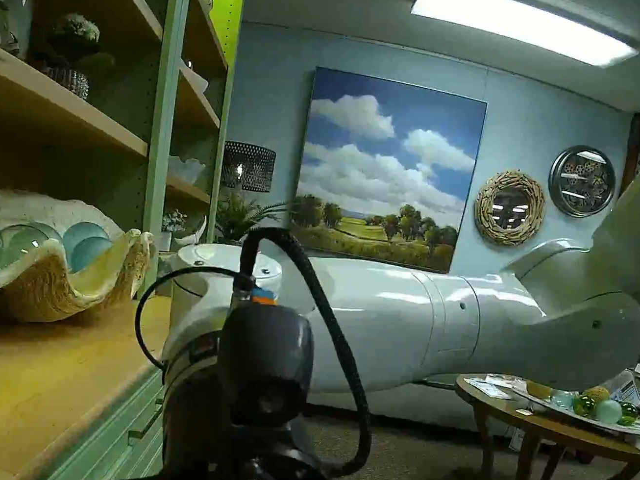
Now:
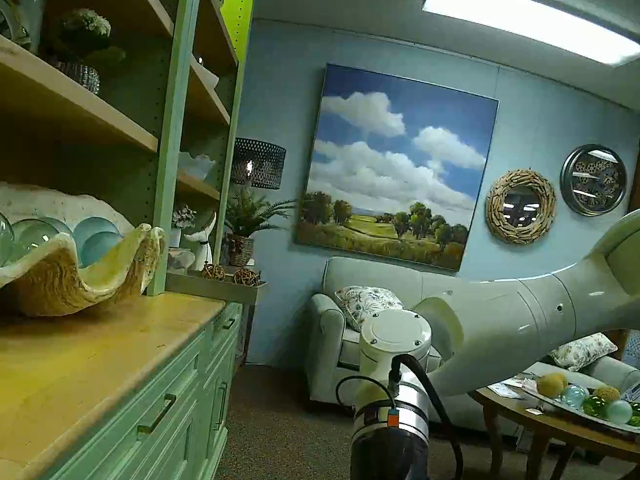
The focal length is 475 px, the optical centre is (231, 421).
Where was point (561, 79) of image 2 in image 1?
[550, 80]
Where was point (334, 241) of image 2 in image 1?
[324, 244]
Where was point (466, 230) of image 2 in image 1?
[455, 232]
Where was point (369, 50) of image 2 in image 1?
[359, 53]
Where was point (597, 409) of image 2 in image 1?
[587, 409]
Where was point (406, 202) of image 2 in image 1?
[396, 204]
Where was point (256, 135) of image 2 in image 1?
[246, 138]
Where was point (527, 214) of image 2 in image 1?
[516, 215]
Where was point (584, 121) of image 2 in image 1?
[573, 122]
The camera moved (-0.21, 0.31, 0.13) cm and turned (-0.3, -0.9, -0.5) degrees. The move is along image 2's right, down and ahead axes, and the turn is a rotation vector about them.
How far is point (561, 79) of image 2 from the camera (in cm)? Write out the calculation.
In image 1: (550, 80)
Lens distortion: too large to triangulate
Estimated depth ≈ 262.7 cm
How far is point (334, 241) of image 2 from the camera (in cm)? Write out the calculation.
In image 1: (324, 244)
Lens distortion: small
With the camera's turn undone = (324, 244) rotated by (0.3, 0.9, 0.5) degrees = (334, 241)
Disparity in x = 334 - 334 = 0 px, too small to triangulate
Estimated depth ≈ 323.9 cm
